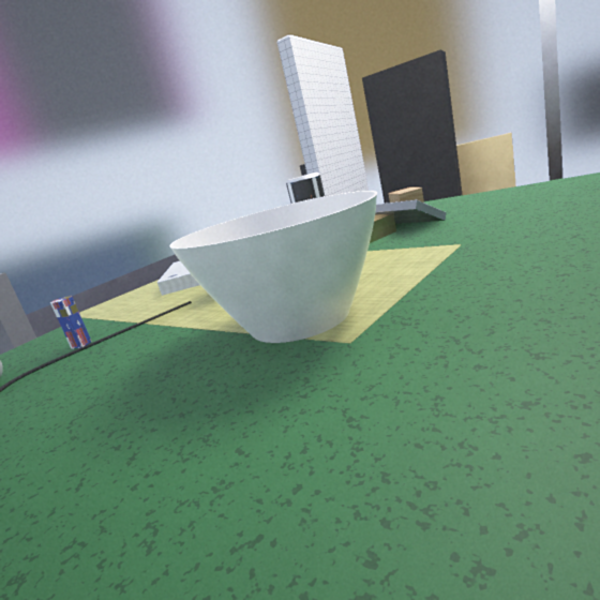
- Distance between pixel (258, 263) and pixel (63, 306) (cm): 30.9 cm
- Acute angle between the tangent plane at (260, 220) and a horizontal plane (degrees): 74 deg
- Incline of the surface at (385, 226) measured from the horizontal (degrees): 90 deg
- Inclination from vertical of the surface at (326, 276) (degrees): 25 deg
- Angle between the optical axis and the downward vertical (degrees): 73 deg
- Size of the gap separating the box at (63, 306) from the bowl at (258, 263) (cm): 19.0 cm
